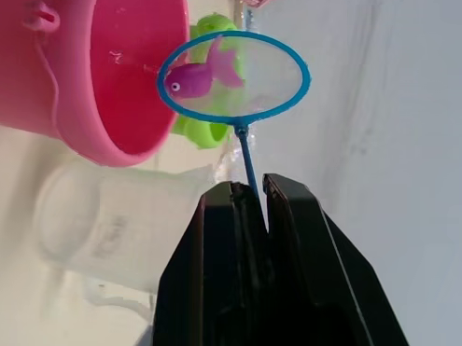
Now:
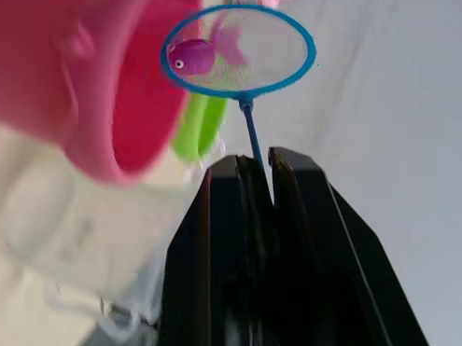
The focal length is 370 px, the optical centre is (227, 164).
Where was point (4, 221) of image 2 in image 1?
[35, 225]
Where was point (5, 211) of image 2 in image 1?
[34, 215]
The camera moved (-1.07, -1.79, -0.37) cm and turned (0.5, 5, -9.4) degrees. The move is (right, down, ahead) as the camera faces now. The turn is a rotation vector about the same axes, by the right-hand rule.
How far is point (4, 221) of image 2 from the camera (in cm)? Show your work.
Match in image 1: (35, 225)
Lens distortion: small
With the camera's turn undone = (35, 225) rotated by (-0.5, -5, 9.4) degrees = (-16, 195)
Shift in y = 195 - 221 = -26 px
Pixels from centre = 195 - 164 = 31 px
Depth = (focal length * move down - pixels from centre * move ahead) / shift = (370 * (-1.79) - 31 * (-0.37)) / (-26) = (-662.3 - (-11.47)) / (-26) = -650.83 / (-26) = 25.0 cm
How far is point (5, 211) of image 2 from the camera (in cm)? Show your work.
Match in image 1: (34, 215)
Lens distortion: small
With the camera's turn undone = (34, 215) rotated by (-0.5, -5, 9.4) degrees = (-16, 184)
Shift in y = 184 - 211 = -27 px
Pixels from centre = 184 - 164 = 20 px
Depth = (focal length * move down - pixels from centre * move ahead) / shift = (370 * (-1.79) - 20 * (-0.37)) / (-27) = (-662.3 - (-7.4)) / (-27) = -654.9 / (-27) = 24.3 cm
